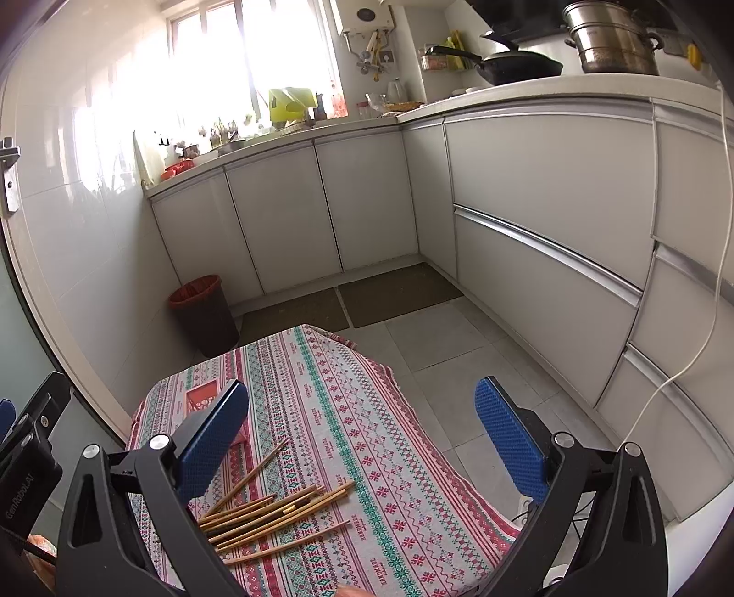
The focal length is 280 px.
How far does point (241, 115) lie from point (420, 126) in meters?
1.179

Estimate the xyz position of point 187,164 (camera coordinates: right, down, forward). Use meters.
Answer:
(-0.864, -0.692, 1.080)

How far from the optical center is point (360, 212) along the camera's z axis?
4.088 ft

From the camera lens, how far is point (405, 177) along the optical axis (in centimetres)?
120.6

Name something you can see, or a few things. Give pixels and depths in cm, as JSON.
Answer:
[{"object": "chopsticks", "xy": [271, 510], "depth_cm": 31.4}, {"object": "holder", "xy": [202, 395], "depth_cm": 43.0}]

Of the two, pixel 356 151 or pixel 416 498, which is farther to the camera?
pixel 356 151

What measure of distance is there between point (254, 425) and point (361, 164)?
3.584ft

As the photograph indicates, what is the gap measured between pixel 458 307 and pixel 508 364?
360 mm

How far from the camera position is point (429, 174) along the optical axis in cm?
101.6

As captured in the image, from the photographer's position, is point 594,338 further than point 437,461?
Yes

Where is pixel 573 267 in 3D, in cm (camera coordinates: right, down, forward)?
(45.9, -8.0, 48.5)

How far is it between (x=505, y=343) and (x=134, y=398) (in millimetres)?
1235

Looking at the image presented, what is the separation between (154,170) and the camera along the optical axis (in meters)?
0.963

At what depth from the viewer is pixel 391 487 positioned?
32.6 cm

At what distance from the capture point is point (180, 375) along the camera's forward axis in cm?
60.7

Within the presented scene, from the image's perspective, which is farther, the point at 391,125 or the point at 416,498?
the point at 391,125

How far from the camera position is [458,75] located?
3.756ft

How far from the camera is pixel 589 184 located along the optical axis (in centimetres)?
37.2
